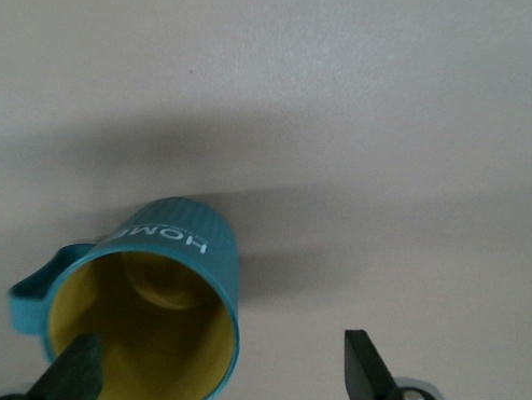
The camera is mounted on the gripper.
Prompt: What is the current distance between the fingertips and the cup at column 153, row 288 (inches)?
Response: ~4.6 inches

